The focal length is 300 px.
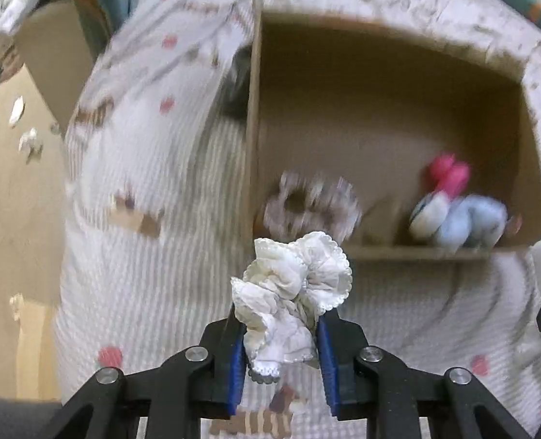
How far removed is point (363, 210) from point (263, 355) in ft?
0.730

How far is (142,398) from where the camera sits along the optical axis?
2.56 inches

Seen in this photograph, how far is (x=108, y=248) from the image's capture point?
257mm

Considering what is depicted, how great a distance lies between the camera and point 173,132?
0.322 m

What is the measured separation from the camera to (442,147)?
297mm

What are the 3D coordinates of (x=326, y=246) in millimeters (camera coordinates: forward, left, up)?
(117, -22, -11)

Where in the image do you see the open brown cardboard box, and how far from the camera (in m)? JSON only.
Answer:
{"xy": [388, 83], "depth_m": 0.275}

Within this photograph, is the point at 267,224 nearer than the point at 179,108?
Yes

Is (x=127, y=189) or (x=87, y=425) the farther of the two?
(x=127, y=189)

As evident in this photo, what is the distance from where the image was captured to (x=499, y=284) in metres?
0.243

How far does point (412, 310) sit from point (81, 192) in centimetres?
37.5

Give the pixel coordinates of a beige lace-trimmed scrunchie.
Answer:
(311, 204)

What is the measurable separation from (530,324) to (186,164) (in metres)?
0.408

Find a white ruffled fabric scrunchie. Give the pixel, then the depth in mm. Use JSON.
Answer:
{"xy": [294, 292], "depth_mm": 102}

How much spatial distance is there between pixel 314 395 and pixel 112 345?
0.172m

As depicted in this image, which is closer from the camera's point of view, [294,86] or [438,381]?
[438,381]

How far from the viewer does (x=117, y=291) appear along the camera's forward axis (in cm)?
23.6

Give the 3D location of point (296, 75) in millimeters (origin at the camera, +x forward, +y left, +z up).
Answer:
(278, -25, 146)

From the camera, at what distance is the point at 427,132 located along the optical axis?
0.299m

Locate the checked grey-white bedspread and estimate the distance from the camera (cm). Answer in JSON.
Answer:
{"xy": [151, 238], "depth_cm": 26.0}

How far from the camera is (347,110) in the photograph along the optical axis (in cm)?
29.8
